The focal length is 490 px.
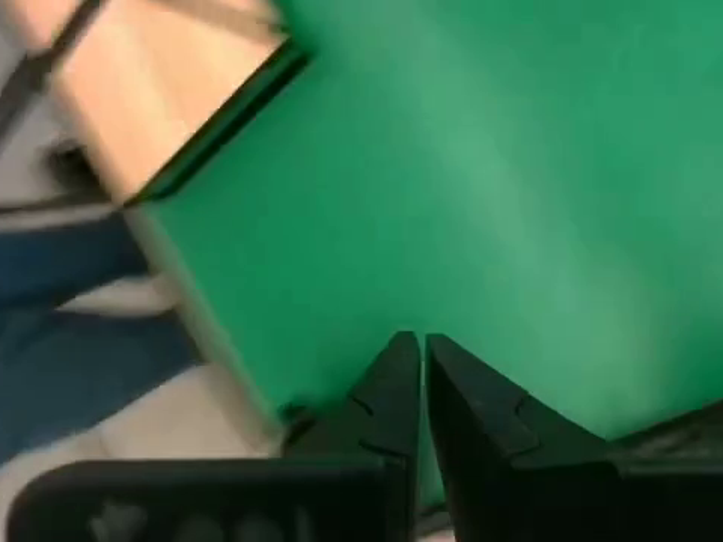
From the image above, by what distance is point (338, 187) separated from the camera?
388 millimetres

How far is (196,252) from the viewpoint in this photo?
466 mm

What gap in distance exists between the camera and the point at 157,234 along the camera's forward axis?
484 millimetres

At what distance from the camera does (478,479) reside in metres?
0.07

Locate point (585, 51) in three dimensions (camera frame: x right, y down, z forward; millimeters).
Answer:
(138, -135, 293)

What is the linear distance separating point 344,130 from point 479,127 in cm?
10.4

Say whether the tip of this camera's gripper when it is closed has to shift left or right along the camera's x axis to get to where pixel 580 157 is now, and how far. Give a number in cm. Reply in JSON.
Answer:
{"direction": "right", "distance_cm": 12.4}

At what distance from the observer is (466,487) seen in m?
0.07

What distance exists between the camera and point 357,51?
35.8 centimetres

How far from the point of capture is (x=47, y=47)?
1.405 feet

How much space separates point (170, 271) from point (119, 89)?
0.557 feet

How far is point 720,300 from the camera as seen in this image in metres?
0.29

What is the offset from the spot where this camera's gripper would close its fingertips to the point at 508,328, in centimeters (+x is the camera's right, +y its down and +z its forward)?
(9.0, 2.3, 24.3)

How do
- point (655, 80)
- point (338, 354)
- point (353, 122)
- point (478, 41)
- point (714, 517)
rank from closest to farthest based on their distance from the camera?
point (714, 517) → point (655, 80) → point (478, 41) → point (353, 122) → point (338, 354)

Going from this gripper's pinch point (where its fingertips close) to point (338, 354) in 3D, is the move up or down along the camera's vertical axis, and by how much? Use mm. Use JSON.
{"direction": "down", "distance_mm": 52}

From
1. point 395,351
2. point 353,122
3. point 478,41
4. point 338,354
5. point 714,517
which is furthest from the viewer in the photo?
point 338,354

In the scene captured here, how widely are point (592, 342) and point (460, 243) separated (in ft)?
0.38

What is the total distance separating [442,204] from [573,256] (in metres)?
0.10

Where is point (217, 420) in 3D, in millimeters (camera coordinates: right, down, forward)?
(-429, 450, 1490)

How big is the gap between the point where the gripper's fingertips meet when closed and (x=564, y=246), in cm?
24.8

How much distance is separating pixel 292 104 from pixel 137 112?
12.4 cm

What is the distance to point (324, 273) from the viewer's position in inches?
16.10

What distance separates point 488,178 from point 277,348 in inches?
9.40

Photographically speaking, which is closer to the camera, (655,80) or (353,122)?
(655,80)

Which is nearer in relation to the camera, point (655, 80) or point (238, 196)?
point (655, 80)

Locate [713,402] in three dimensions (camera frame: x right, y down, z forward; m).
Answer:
(0.223, 0.083, 0.294)
